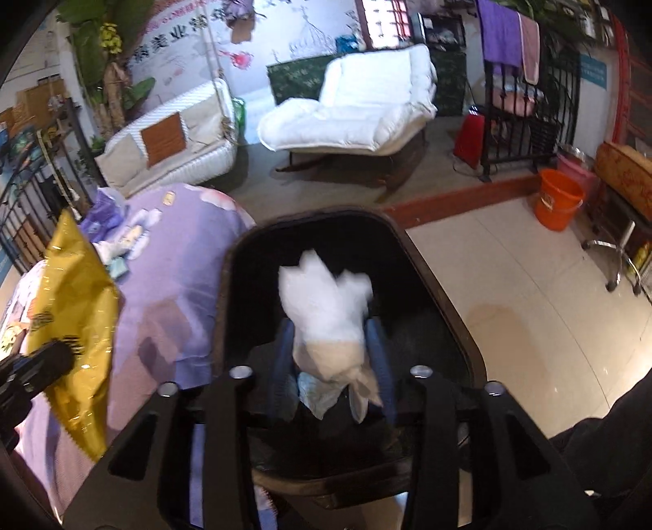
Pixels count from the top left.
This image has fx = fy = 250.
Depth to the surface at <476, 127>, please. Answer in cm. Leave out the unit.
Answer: 109.3
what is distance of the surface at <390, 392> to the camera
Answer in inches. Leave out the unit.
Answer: 2.7
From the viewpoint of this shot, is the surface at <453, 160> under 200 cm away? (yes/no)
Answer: Yes.
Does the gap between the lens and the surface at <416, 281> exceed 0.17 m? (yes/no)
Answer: Yes.
